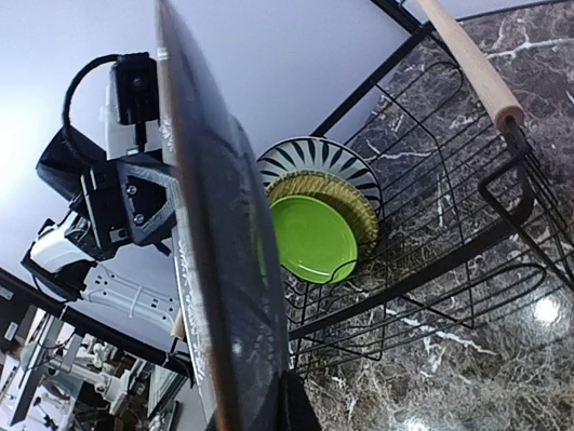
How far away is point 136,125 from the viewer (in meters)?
0.261

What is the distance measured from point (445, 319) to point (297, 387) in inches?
13.05

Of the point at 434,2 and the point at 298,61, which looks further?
the point at 298,61

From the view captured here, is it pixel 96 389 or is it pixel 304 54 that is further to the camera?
pixel 96 389

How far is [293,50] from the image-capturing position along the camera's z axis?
73.5 cm

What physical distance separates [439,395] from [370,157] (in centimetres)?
46.1

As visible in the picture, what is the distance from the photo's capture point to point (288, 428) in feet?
0.223

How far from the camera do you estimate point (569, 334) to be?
0.236 metres

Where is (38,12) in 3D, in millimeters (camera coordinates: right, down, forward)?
(-514, -422, 566)

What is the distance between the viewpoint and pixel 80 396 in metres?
2.917

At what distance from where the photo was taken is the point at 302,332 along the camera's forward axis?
0.310 metres

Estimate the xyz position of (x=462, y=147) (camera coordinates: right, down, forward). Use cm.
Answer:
(24.1, -9.0, 46.4)

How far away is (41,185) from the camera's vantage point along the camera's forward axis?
2.223 feet

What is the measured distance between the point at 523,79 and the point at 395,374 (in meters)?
0.406

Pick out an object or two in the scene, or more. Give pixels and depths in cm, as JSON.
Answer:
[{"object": "striped plate", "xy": [315, 161], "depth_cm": 51.7}, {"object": "yellow plate", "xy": [352, 204], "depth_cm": 48.4}]

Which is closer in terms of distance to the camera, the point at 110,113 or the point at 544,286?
the point at 110,113

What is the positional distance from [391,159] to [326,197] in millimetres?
188

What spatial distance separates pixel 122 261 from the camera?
2.499ft
